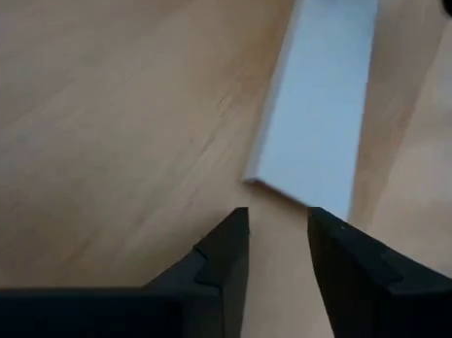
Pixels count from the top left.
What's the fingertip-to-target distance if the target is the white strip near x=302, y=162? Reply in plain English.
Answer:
Distance from the fingertips to the white strip near x=302, y=162: 3.3cm.
